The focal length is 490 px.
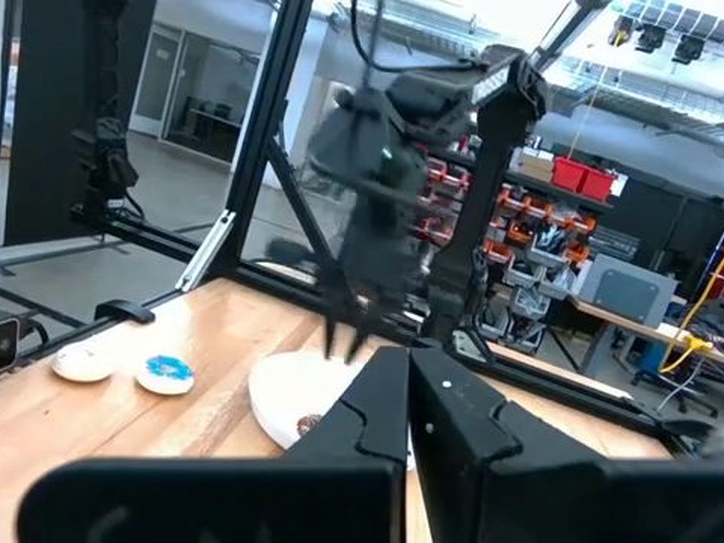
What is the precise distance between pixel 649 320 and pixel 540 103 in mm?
1835

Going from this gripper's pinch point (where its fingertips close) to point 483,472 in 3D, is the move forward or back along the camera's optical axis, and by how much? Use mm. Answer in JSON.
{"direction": "back", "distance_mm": 52}

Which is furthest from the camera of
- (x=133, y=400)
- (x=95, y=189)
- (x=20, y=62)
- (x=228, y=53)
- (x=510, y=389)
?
(x=228, y=53)

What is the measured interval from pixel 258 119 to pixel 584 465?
73.5 centimetres

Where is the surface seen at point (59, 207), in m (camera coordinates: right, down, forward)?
(-1.647, -0.349, 2.626)

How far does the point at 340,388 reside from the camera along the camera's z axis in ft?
1.733

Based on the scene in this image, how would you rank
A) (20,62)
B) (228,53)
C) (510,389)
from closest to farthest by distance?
1. (510,389)
2. (20,62)
3. (228,53)

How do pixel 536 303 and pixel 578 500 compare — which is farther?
pixel 536 303

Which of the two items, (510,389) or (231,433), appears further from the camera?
(510,389)

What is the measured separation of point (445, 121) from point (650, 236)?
12.490 feet

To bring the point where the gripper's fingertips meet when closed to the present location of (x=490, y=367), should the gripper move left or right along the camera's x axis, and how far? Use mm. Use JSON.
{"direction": "right", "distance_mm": 184}

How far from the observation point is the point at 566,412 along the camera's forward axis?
69.4 centimetres

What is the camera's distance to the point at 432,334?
29.44 inches

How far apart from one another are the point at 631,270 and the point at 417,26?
3.044 meters

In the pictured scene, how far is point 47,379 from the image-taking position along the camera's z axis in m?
0.396

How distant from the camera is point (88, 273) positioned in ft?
8.392

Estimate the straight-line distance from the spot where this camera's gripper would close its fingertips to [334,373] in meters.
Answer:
0.453

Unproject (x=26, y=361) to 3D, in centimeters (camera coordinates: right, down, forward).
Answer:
(-28.3, 7.6, 40.5)

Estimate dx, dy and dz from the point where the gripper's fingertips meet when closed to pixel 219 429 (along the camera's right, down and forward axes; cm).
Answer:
(-13.0, 11.5, 30.2)

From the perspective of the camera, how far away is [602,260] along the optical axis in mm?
2154

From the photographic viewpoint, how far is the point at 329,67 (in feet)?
14.634

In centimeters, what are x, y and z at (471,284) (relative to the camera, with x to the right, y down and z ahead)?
(15.9, 1.9, 71.5)

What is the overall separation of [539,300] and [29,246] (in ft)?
8.484

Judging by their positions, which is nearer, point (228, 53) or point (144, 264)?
point (144, 264)

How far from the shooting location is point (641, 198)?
3.654 meters

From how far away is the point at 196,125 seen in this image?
4.515 meters

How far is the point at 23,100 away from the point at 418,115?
252.8 cm
